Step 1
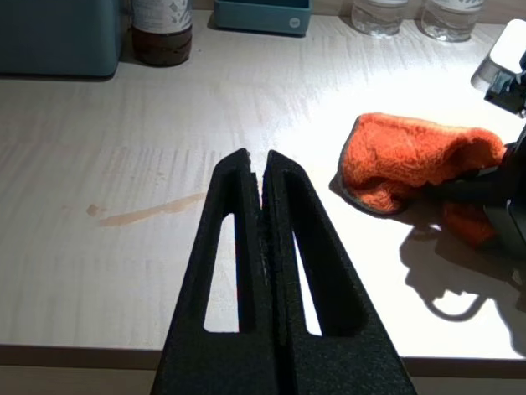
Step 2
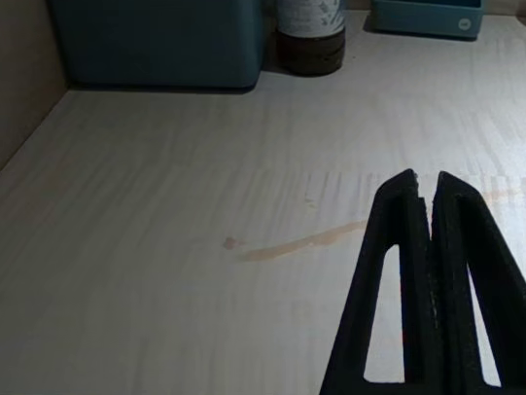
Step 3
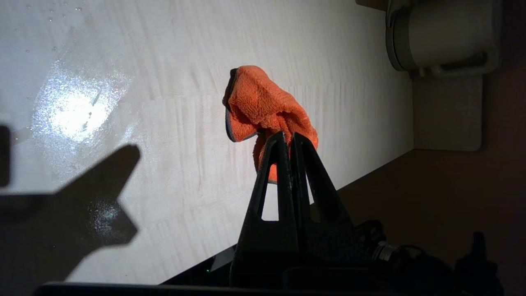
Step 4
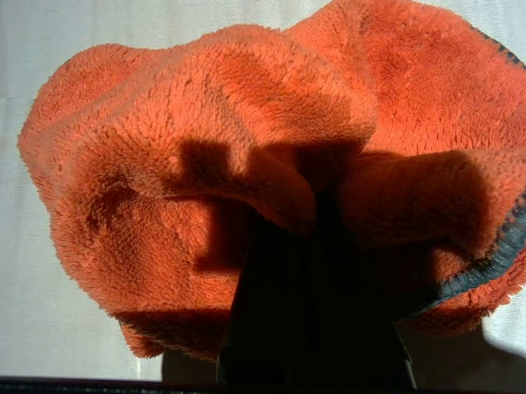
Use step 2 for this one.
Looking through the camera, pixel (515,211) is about 41 centimeters away.
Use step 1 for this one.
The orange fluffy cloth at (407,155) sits 41 centimeters from the camera.
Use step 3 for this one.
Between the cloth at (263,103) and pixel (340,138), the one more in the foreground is the cloth at (263,103).
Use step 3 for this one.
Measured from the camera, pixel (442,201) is 73 centimeters away.
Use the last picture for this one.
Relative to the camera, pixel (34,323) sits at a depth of 15 centimeters.
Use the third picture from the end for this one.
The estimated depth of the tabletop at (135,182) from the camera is 47 centimeters.
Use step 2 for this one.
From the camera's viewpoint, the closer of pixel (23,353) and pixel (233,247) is pixel (23,353).
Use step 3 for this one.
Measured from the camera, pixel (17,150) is 21 centimeters away.
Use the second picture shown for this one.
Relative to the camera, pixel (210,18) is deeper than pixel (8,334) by 16 centimeters.
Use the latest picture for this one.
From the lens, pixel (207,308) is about 12 centimeters away.
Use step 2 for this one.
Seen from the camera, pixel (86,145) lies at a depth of 51 centimeters.
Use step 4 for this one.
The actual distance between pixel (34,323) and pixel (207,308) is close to 9 centimeters.
